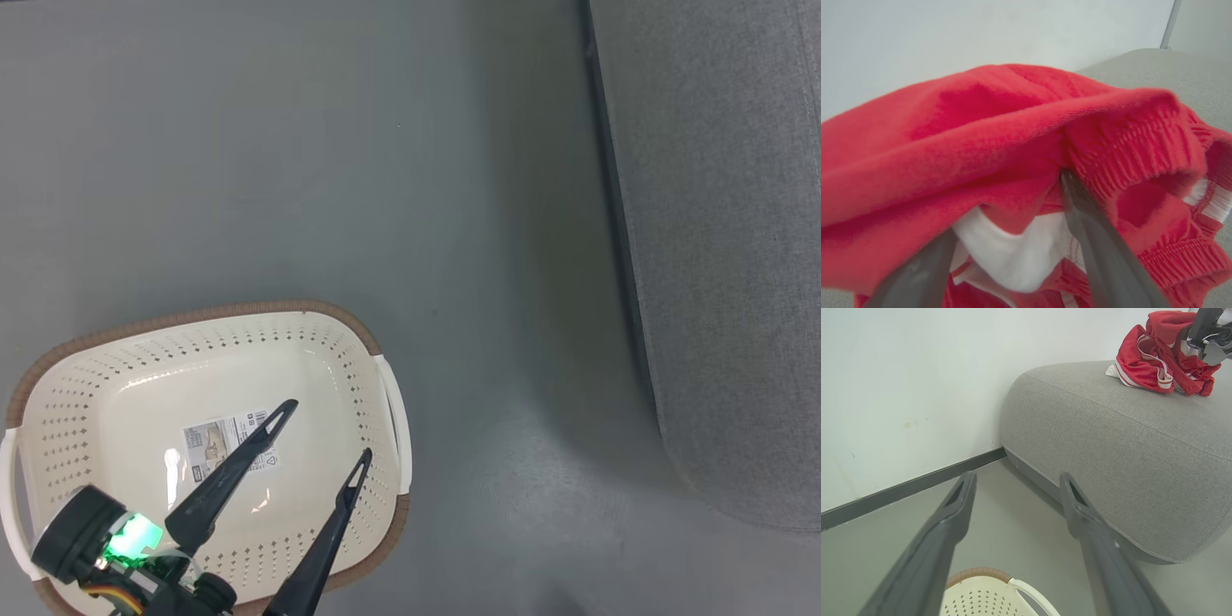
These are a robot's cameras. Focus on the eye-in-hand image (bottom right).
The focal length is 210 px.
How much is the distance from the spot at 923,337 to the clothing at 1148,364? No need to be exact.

46 centimetres

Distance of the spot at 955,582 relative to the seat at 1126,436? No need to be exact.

38 centimetres

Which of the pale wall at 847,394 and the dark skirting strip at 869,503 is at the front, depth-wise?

The pale wall

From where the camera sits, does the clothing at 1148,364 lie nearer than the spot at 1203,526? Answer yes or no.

No

